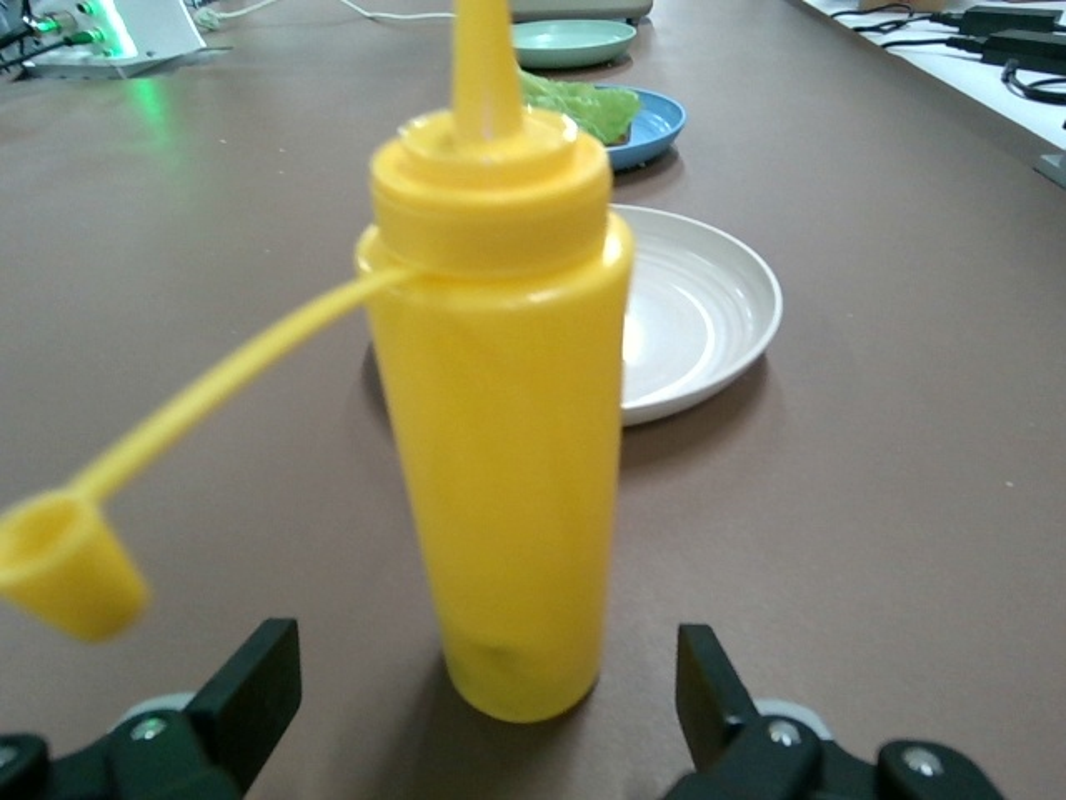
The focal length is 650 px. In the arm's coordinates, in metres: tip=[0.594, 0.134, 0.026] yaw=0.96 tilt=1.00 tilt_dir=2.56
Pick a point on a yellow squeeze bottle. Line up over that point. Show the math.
Yellow squeeze bottle: at (497, 345)
Going straight down, the gripper lands at: (495, 637)
Error right in the picture ≈ 0.009 m
Error up in the picture ≈ -0.008 m (as if seen from straight overhead; perspective puts the point's pixel above the landing spot)
Picture right, in the arm's axes = (cos(yaw), sin(yaw)) = (cos(0.96), sin(0.96)) = (0.574, 0.819)
Picture up, in the arm's axes = (-sin(yaw), cos(yaw)) = (-0.819, 0.574)
Move = error right × picture right + error up × picture up = 0.009 × (0.574, 0.819) + (-0.008) × (-0.819, 0.574) = (0.012, 0.003) m
Goal = tip + move = (0.594, 0.134) + (0.012, 0.003) = (0.606, 0.137) m
Length of the move = √(0.012² + 0.003²) = 0.012 m
Lined up to begin with (within 0.02 m)? 0.012 < 0.02, so yes
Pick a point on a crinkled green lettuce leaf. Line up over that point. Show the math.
Crinkled green lettuce leaf: at (602, 109)
Going straight down, the gripper lands at: (495, 637)
Error right in the picture ≈ 0.066 m
Error up in the picture ≈ 0.444 m
Picture right, in the arm's axes = (cos(yaw), sin(yaw)) = (cos(0.96), sin(0.96)) = (0.574, 0.819)
Picture up, in the arm's axes = (-sin(yaw), cos(yaw)) = (-0.819, 0.574)
Move = error right × picture right + error up × picture up = 0.066 × (0.574, 0.819) + 0.444 × (-0.819, 0.574) = (-0.326, 0.309) m
Goal = tip + move = (0.594, 0.134) + (-0.326, 0.309) = (0.268, 0.443) m
Length of the move = √((-0.326)² + 0.309²) = 0.449 m
Lined up to begin with (within 0.02 m)? 0.449 ≥ 0.02, so no
